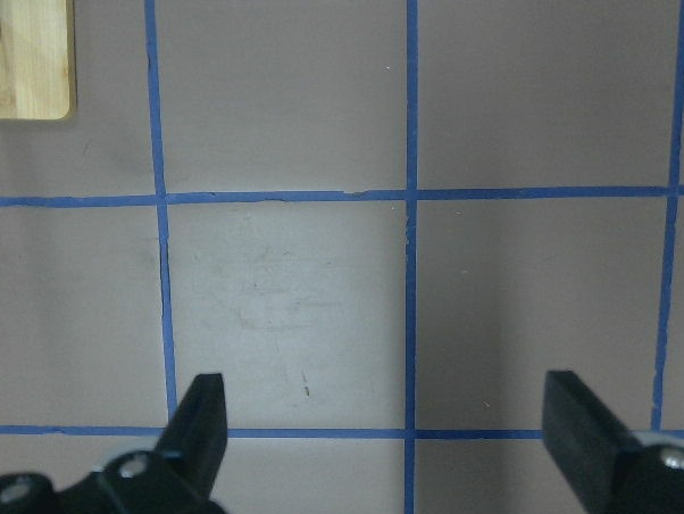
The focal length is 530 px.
Q1. Tell me the distance from the viewpoint to the point at (x=416, y=253). Answer in cm. Roughly is fine.
A1. 50 cm

Q2. If you measured straight from the point at (x=111, y=419) to the point at (x=570, y=35) with a ruler, what would you get in cm? Roughly is fine.
A2. 57 cm

Q3. Let me know the depth of the point at (x=556, y=147). Answer in cm. Roughly is fine.
A3. 48 cm

